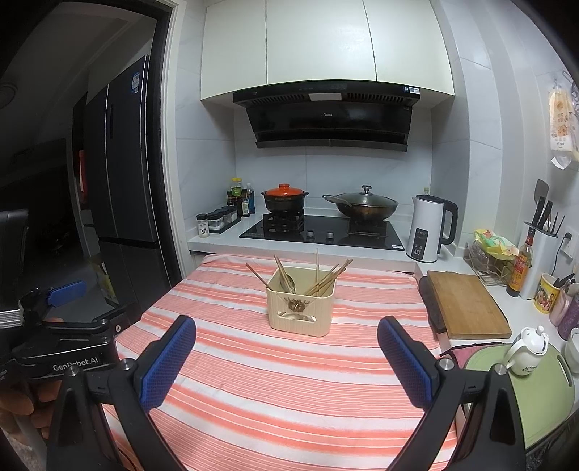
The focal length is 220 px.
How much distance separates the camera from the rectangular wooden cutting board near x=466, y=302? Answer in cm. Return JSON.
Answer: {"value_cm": 45.7}
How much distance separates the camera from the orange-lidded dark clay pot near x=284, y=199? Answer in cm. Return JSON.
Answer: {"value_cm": 106.1}
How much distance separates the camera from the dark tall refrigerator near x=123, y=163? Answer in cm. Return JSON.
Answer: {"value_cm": 91.2}
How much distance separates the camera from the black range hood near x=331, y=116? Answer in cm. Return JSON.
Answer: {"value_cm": 98.2}
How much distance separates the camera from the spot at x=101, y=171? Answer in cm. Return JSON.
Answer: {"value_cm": 100.1}
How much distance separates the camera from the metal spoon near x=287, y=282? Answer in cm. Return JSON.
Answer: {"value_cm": 60.8}
